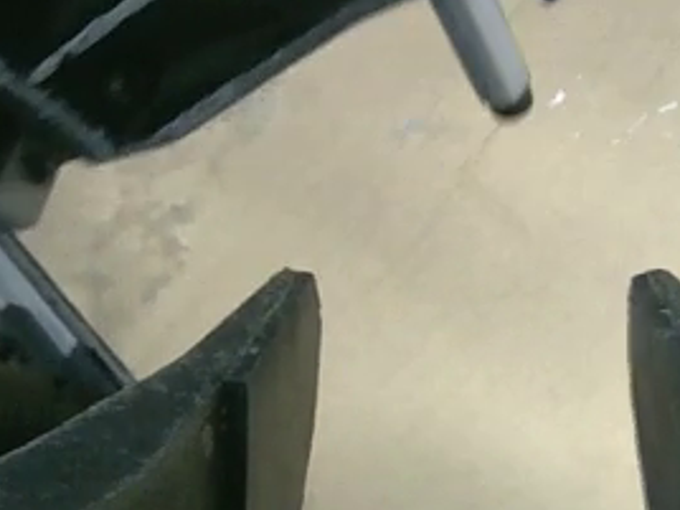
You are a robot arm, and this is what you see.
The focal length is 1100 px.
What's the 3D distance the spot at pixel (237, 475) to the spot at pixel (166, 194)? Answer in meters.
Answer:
0.537 m
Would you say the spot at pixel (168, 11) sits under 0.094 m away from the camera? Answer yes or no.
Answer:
no
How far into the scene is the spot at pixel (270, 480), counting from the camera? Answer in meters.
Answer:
0.116 m
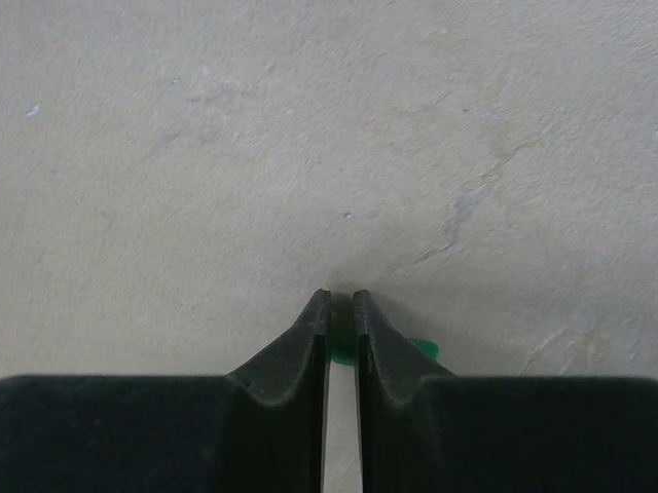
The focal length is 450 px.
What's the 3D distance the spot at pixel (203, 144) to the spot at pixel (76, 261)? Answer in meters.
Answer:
0.071 m
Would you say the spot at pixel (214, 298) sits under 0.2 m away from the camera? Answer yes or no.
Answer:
yes
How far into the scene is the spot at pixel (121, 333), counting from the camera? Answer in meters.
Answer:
0.175 m
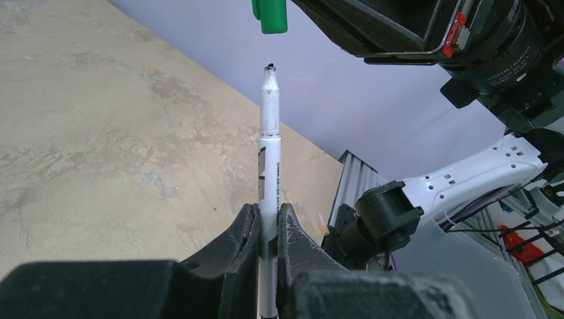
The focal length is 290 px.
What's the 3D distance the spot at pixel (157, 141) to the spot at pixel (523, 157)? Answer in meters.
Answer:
0.543 m
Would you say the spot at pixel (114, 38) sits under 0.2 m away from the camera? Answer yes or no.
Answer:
no
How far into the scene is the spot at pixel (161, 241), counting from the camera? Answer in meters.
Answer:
0.356 m
